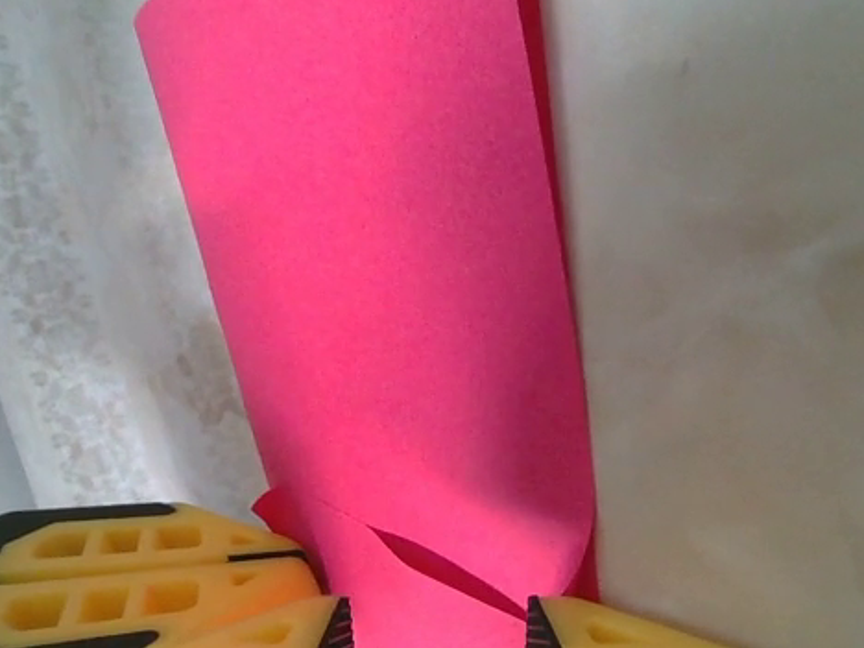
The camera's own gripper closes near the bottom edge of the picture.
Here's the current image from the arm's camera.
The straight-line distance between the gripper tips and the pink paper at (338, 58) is 7.8 centimetres.
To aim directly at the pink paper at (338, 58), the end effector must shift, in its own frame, up.
